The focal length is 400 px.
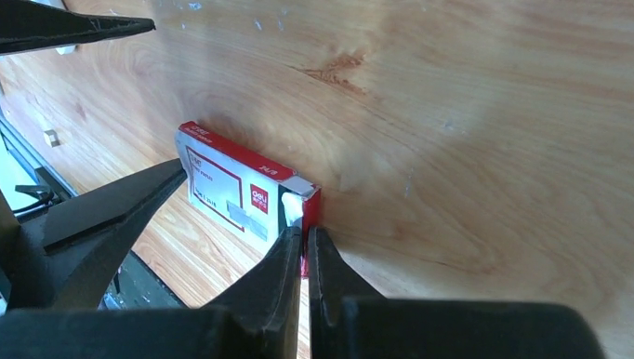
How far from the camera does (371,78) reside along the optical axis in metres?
0.112

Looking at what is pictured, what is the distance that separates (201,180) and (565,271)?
0.141 meters

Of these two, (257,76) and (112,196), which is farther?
(112,196)

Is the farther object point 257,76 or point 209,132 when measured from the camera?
point 209,132

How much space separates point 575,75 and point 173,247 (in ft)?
0.813

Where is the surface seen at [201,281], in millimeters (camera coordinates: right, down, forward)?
(-75, 66, 254)

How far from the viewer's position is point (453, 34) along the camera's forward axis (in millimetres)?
93

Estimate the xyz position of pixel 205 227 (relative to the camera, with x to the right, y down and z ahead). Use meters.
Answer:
(-0.062, 0.027, 0.220)

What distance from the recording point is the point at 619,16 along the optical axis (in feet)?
0.237

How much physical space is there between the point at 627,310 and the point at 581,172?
1.28 inches

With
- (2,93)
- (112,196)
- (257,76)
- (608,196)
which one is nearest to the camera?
(608,196)

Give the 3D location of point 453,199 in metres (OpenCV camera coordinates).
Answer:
(0.036, 0.005, 0.108)

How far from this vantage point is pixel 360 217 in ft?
0.439

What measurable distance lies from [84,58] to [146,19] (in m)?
0.126

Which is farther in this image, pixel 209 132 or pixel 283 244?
pixel 209 132

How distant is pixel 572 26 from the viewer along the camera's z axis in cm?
7.7

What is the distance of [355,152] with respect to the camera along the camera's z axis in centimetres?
12.5

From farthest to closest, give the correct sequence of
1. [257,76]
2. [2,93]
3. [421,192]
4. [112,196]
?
[2,93] → [112,196] → [257,76] → [421,192]

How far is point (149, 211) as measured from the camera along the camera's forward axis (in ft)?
0.532

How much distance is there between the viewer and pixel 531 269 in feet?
0.327

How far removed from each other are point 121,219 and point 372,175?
0.097m

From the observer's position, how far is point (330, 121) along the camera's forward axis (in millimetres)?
128

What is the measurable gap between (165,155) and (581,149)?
0.198 meters
